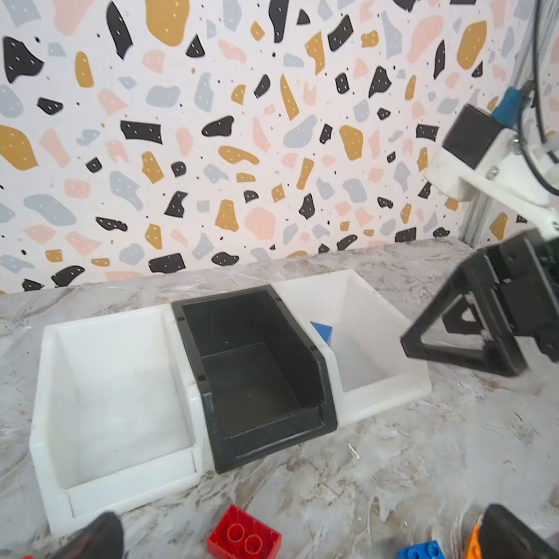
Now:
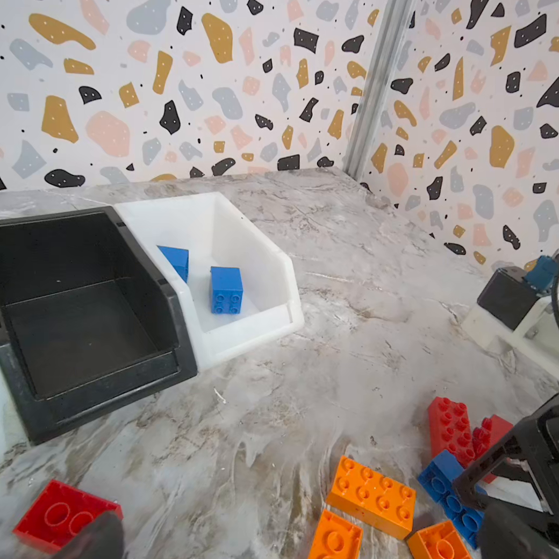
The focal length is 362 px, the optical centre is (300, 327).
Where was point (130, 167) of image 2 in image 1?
[272, 247]
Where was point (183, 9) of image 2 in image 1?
[326, 125]
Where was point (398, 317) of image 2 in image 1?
[528, 389]
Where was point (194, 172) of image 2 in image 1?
[322, 248]
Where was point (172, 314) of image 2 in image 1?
[320, 376]
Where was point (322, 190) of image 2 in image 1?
[439, 259]
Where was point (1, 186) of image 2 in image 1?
[182, 267]
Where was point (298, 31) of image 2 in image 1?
[420, 126]
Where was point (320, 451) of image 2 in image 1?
[451, 517]
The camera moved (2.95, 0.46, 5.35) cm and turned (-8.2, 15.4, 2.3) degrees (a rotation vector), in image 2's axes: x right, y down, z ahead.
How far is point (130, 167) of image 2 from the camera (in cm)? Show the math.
In image 1: (272, 247)
Lens distortion: small, but non-square pixels can throw off triangulation
Depth ~ 56.8 cm
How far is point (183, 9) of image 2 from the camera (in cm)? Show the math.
In image 1: (326, 125)
Lens distortion: small, but non-square pixels can throw off triangulation
Depth ~ 48.9 cm
